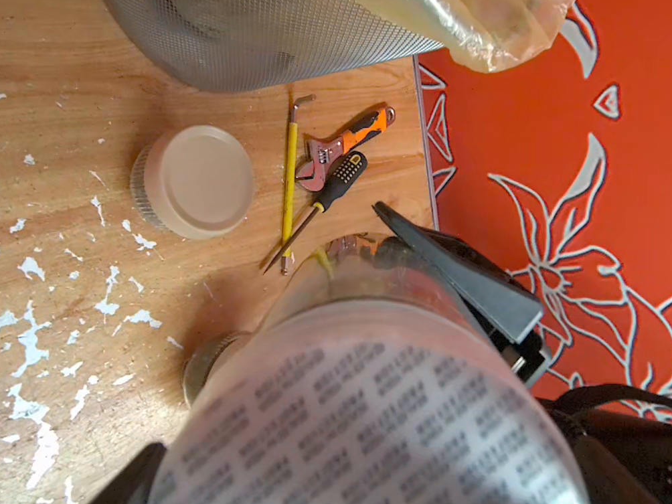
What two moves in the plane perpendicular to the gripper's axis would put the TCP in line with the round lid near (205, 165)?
123mm to the left, 39mm down
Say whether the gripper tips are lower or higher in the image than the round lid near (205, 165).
lower
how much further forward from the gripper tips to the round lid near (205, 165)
259mm
